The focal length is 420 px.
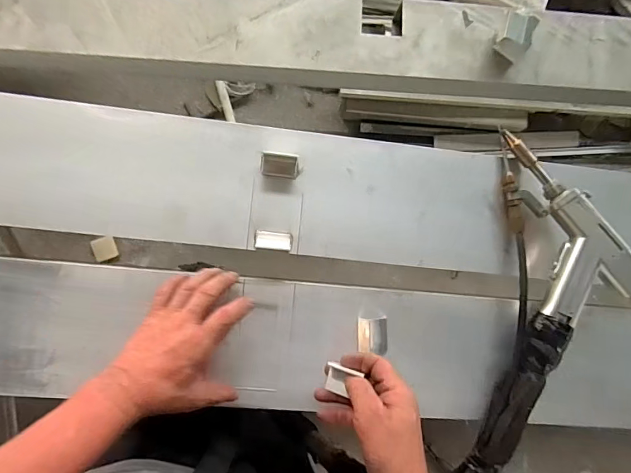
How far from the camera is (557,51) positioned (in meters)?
0.647

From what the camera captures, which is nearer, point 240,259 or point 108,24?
point 108,24

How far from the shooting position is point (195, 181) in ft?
1.667

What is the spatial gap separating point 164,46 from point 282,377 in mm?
471

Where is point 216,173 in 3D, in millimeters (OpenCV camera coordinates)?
(-119, -76, 508)

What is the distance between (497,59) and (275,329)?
53.2 cm

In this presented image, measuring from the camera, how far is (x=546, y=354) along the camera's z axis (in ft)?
1.582

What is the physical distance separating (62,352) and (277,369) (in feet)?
0.792

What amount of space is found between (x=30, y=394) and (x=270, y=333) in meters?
0.271

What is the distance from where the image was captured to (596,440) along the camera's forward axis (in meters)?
1.388

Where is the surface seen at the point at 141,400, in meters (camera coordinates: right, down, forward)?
(-0.157, 0.148, 0.380)

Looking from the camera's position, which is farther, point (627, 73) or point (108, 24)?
point (627, 73)

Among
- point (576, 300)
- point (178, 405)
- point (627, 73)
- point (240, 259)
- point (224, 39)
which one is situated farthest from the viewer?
point (240, 259)

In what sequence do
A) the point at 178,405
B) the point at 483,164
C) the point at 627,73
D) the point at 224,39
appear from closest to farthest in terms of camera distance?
the point at 178,405, the point at 483,164, the point at 224,39, the point at 627,73

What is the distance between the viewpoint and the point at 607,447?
137.3 centimetres

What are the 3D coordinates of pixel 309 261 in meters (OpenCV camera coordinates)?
(-0.017, 0.078, 1.294)

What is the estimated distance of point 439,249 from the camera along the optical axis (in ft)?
1.724

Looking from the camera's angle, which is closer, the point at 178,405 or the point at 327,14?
the point at 178,405

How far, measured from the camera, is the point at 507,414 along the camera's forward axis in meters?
0.490

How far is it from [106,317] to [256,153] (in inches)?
10.26

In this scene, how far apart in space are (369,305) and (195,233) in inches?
8.95

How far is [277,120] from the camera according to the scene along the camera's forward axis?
1.297m

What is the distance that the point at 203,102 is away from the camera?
125.7cm
